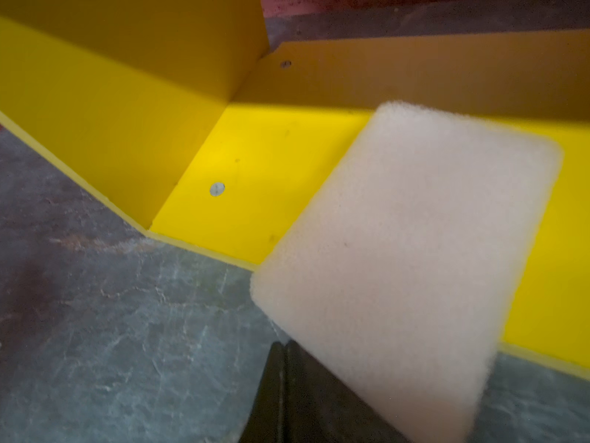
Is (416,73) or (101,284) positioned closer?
(101,284)

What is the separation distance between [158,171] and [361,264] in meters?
0.127

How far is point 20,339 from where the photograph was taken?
0.444 ft

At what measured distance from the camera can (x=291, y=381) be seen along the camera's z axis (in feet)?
0.244

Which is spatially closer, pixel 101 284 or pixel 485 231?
pixel 485 231

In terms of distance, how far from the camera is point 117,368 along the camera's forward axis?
0.121 meters

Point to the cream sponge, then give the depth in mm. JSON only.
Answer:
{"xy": [409, 250], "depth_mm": 100}

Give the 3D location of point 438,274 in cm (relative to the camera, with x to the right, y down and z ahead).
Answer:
(5.1, 1.8, 9.3)

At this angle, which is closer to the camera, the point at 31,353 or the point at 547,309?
the point at 547,309

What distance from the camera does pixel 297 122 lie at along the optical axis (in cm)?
17.2

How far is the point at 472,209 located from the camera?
0.335 ft

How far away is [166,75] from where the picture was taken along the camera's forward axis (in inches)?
5.36

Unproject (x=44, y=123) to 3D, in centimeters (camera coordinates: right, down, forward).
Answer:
(-9.9, -3.6, 9.1)

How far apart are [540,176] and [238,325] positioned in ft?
0.462

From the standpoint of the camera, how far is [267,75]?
0.682 ft

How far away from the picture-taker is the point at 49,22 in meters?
0.085

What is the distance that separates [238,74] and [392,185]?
157 mm

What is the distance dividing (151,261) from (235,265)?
0.055m
